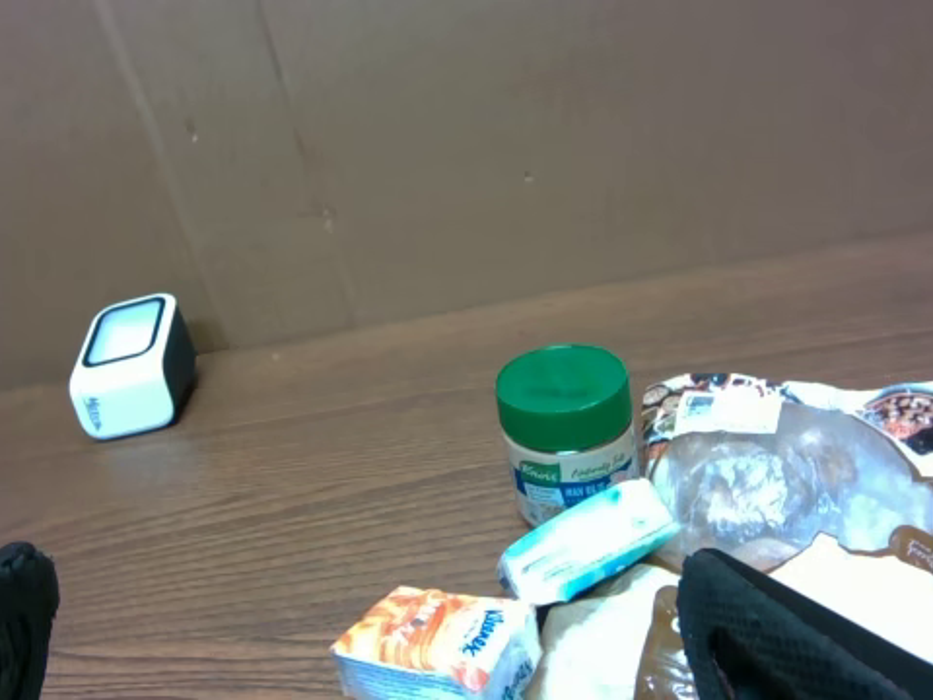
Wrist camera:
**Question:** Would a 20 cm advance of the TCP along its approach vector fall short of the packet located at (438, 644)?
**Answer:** No.

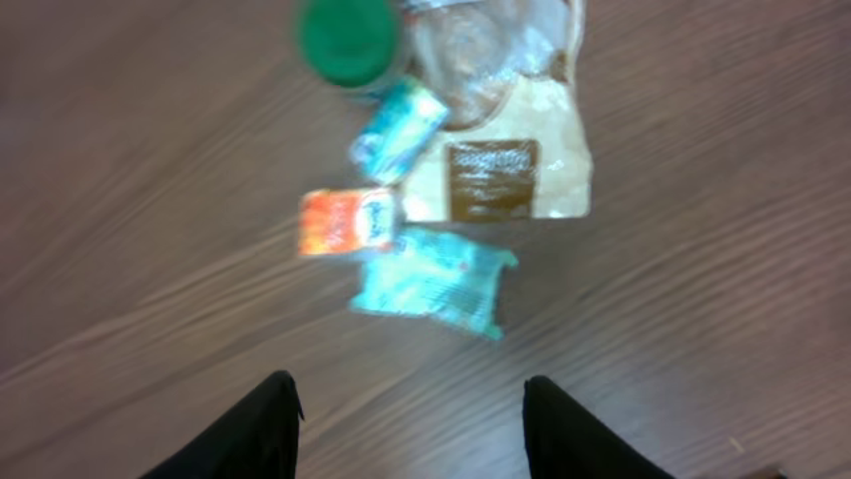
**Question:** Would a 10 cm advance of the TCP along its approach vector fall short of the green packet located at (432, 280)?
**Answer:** Yes.

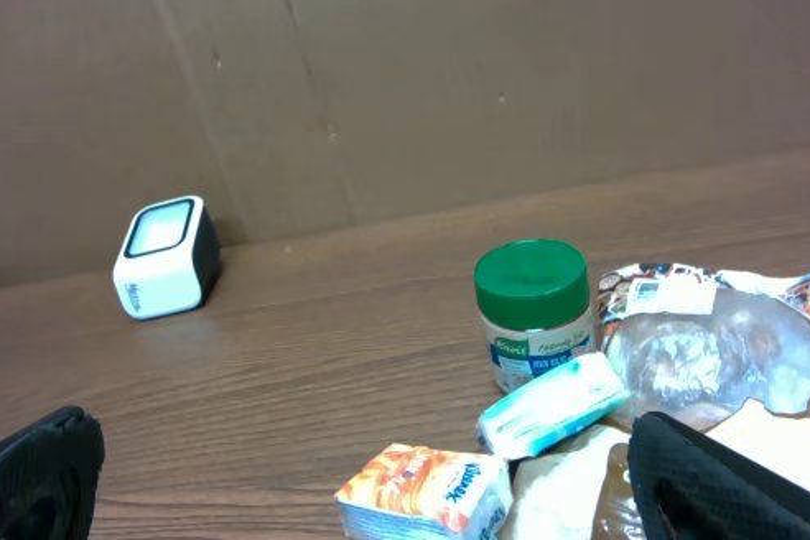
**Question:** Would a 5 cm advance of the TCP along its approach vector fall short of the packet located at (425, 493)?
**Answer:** Yes.

